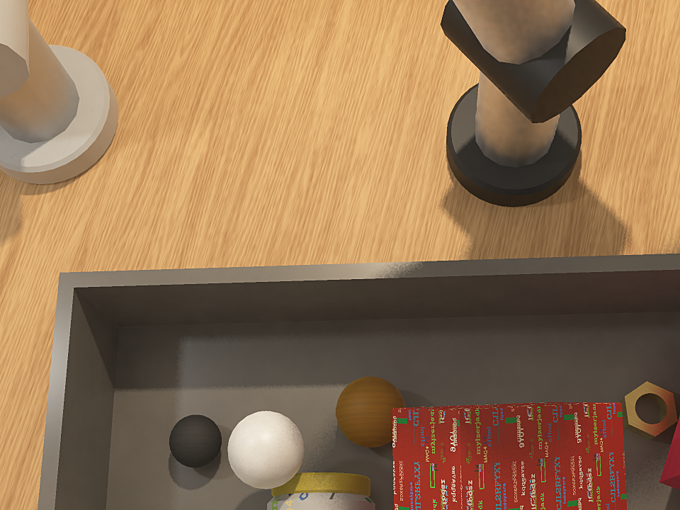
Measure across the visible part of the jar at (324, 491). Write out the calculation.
Actual size ~ 7.4 cm
Edges: (272, 491), (370, 491)
Apparent size = 370 - 272 = 98 px
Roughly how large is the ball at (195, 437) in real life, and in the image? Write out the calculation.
Actual size ~ 4.2 cm
Edges: (195, 414), (195, 467)
Apparent size = 467 - 414 = 53 px
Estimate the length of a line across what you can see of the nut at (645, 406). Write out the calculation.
Actual size ~ 3.8 cm
Edges: (634, 389), (662, 431)
Apparent size = sqrt((662 - 634)**2 + (431 - 389)**2) = 50 px
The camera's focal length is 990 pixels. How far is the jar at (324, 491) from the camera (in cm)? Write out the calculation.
Distance from the camera = focal length * actual size / apparent size = 990 * 7.4 / 98 = 74.8 cm
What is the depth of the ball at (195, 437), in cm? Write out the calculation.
Distance from the camera = focal length * actual size / apparent size = 990 * 4.2 / 53 = 78.5 cm
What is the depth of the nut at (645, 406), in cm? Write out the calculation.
Distance from the camera = focal length * actual size / apparent size = 990 * 3.8 / 50 = 75.2 cm
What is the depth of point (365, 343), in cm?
85.1
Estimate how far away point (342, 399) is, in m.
0.79
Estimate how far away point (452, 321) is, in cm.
85.0
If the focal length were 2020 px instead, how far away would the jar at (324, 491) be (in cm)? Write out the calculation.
Distance from the camera = focal length * actual size / apparent size = 2020 * 7.4 / 98 = 152.5 cm
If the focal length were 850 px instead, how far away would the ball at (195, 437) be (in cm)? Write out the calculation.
Distance from the camera = focal length * actual size / apparent size = 850 * 4.2 / 53 = 67.4 cm
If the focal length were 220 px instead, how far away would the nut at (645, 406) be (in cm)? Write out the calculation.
Distance from the camera = focal length * actual size / apparent size = 220 * 3.8 / 50 = 16.7 cm
